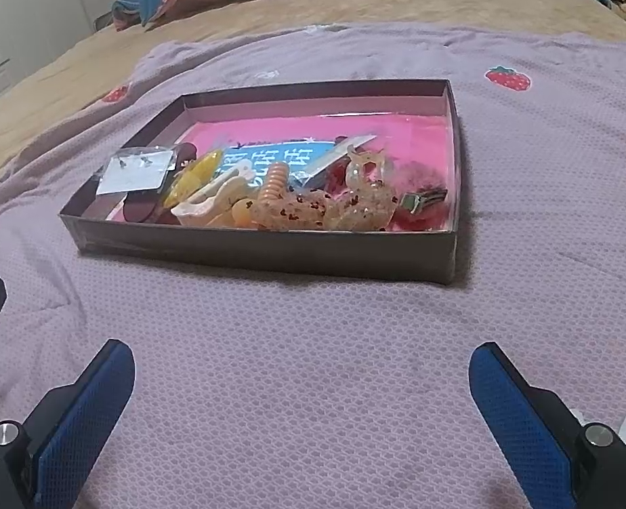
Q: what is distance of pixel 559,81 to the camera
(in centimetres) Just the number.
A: 40.2
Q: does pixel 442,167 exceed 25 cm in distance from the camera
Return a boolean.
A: True
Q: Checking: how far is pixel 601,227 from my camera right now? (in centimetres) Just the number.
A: 23.7
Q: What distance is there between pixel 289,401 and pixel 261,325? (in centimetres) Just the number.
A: 5.2
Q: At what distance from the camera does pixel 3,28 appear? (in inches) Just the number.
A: 65.6
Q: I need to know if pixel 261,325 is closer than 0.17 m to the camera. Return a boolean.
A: False
